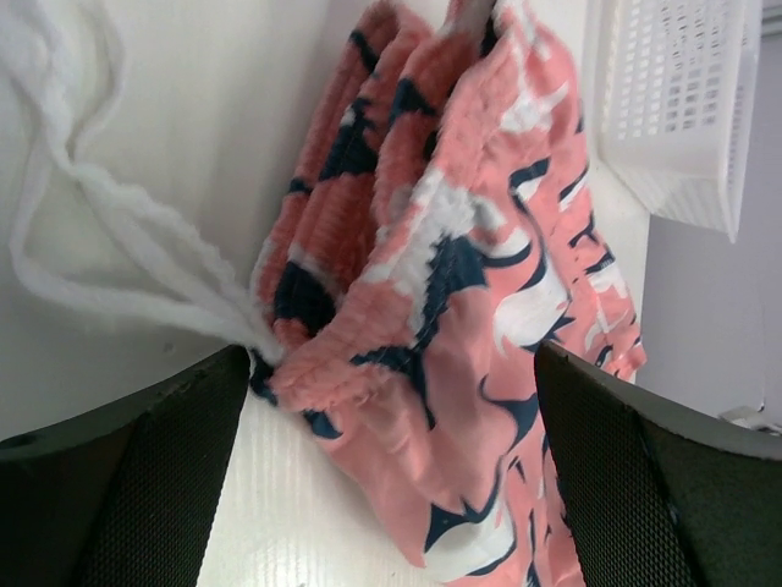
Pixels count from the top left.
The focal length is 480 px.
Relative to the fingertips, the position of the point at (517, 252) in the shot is higher.
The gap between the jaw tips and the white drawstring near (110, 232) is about 0.081 meters.
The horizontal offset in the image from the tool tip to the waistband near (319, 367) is 0.019 meters to the left.
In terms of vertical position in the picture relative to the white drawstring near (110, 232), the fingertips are further down.
